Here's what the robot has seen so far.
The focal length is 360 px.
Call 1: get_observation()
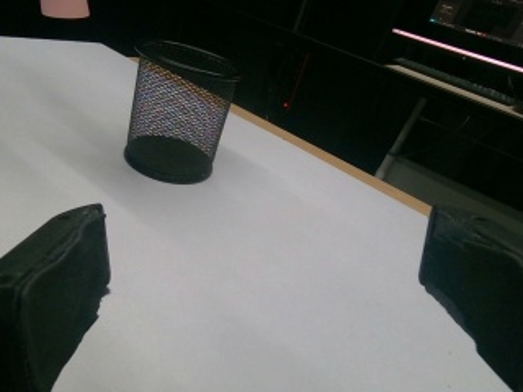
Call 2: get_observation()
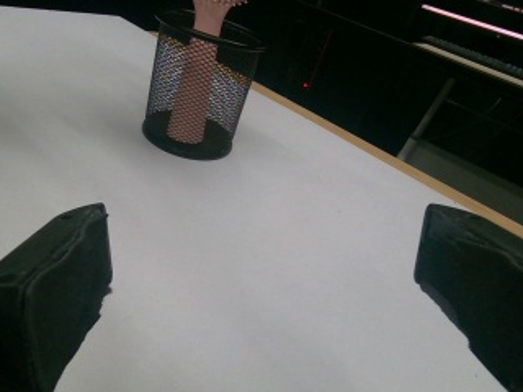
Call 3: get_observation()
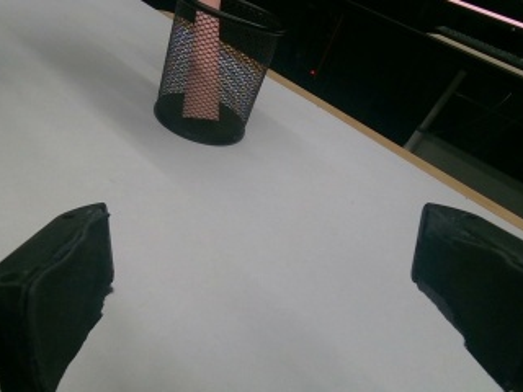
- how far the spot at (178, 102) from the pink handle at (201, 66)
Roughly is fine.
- 35 mm
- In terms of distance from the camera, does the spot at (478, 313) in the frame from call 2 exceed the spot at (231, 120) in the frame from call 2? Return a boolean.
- False
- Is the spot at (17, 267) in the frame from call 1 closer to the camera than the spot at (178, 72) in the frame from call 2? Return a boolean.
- True
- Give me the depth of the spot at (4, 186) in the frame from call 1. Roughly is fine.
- 226 mm
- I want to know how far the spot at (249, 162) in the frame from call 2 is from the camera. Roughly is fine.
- 322 mm
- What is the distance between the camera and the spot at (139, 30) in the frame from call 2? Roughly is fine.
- 579 mm
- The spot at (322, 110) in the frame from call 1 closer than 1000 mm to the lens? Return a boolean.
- False
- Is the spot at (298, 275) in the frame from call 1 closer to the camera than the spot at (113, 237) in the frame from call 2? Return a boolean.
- False
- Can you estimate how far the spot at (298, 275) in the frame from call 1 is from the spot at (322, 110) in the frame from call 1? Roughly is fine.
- 1658 mm
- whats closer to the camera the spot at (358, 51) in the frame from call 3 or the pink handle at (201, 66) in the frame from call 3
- The pink handle at (201, 66) in the frame from call 3
